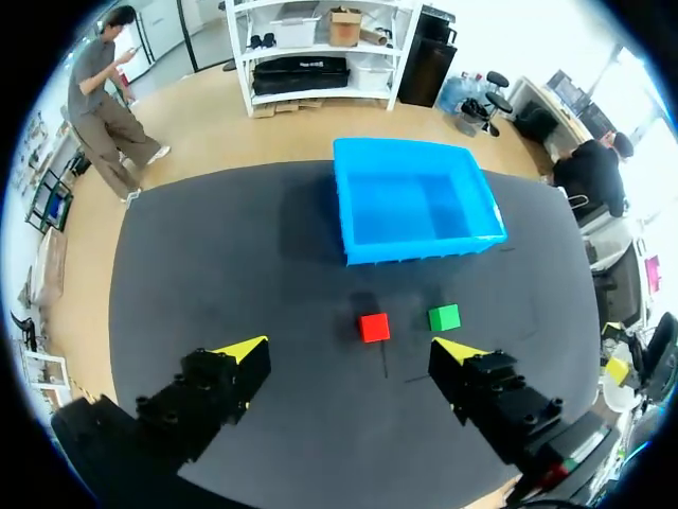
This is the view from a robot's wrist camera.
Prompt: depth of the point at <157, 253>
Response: About 260 millimeters.

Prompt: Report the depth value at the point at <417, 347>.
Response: About 266 millimeters.

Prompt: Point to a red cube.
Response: <373, 328>

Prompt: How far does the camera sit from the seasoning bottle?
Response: Not in frame.

